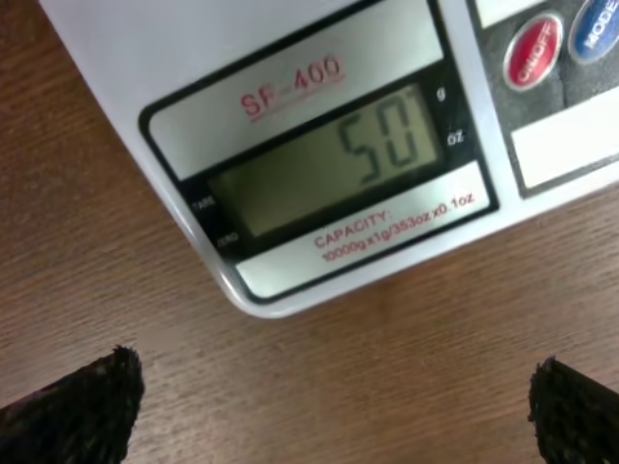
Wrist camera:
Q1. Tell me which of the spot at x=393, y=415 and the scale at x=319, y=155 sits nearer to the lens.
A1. the scale at x=319, y=155

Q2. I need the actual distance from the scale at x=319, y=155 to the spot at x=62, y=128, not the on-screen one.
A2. 7.3 cm

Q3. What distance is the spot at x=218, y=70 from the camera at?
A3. 8.9 cm

